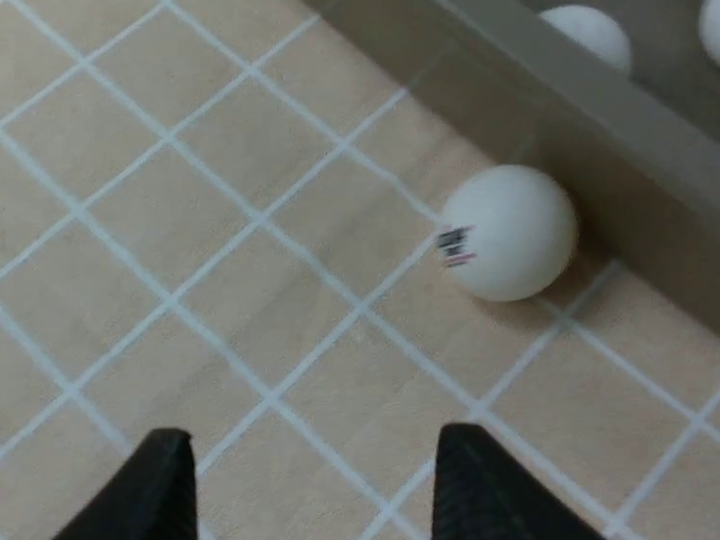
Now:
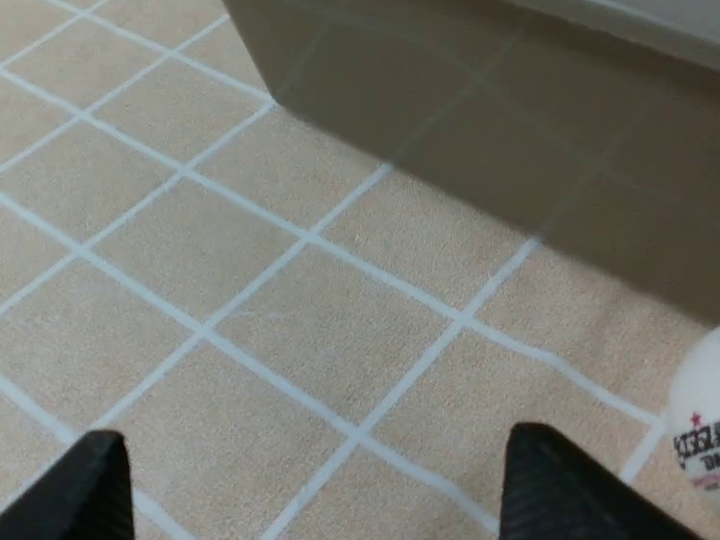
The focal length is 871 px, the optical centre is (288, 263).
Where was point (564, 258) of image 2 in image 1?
[423, 106]
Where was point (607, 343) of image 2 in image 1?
[435, 171]
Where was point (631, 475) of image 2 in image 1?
[424, 258]
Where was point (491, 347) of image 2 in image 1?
[358, 167]
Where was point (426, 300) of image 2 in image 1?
[323, 128]
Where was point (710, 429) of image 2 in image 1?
[452, 234]
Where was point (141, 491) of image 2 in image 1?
[119, 241]
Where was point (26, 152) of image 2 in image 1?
out of view
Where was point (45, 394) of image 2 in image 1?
[57, 170]
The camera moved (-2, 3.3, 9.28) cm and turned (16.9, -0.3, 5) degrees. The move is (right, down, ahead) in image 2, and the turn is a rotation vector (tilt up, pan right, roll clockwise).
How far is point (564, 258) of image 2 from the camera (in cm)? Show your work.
Same point in image 1: (423, 106)
Lens distortion: small
Without the rotation = (423, 106) rotated by (-16.9, 0.3, -5) degrees = (423, 353)
Shift in x = 423 - 564 = -141 px
Pixels from centre = 423 - 288 = 135 px
Depth = (focal length · move right - pixels from centre · move ahead) / shift = (871 · (-2) - 135 · 9.28) / (-141) = (-1742 - 1252.8) / (-141) = -2994.8 / (-141) = 21.2 cm
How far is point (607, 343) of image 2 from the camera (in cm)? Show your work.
Same point in image 1: (435, 171)
Lens distortion: small
Without the rotation = (435, 171) rotated by (-16.9, 0.3, -5) degrees = (444, 417)
Shift in x = 444 - 607 = -163 px
Pixels from centre = 444 - 288 = 156 px
Depth = (focal length · move right - pixels from centre · move ahead) / shift = (871 · (-2) - 156 · 9.28) / (-163) = (-1742 - 1447.68) / (-163) = -3189.68 / (-163) = 19.6 cm
